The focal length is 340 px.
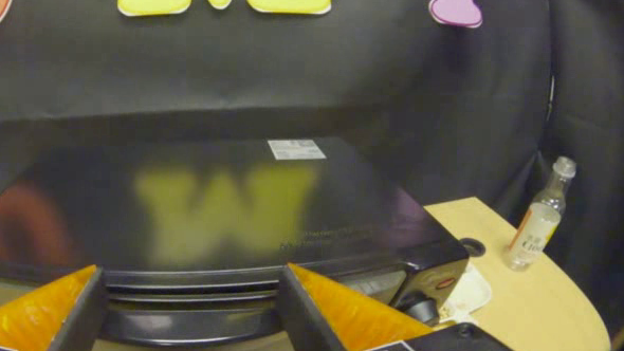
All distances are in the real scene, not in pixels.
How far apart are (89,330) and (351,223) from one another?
167mm

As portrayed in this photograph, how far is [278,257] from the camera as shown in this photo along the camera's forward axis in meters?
0.184

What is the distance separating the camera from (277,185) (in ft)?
0.870

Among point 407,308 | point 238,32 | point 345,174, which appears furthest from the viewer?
point 238,32

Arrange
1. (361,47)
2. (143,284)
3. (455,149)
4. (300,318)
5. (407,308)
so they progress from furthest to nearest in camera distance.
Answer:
1. (455,149)
2. (361,47)
3. (407,308)
4. (143,284)
5. (300,318)

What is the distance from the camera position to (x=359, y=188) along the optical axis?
272mm

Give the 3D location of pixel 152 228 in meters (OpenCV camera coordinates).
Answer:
(-0.095, 0.040, 0.190)

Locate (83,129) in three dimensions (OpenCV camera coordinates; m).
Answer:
(-0.350, -0.079, 0.436)

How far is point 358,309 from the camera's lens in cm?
11.7

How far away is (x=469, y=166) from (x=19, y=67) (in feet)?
3.147

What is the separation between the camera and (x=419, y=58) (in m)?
0.616

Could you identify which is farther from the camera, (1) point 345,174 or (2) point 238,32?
(2) point 238,32

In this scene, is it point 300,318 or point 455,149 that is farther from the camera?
point 455,149

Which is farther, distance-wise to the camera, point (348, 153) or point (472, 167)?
point (472, 167)

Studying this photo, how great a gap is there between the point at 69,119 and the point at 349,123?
48.0 cm

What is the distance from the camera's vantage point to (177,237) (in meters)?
0.186

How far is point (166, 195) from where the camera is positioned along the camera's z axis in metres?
0.232

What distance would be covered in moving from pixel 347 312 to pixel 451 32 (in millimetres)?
699

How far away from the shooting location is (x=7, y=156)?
0.393 metres

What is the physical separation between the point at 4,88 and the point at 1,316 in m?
0.516

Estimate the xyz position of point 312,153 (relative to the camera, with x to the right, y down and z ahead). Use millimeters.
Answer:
(1, -24, 333)

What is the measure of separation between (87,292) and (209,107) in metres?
0.442

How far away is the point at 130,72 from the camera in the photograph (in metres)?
0.438
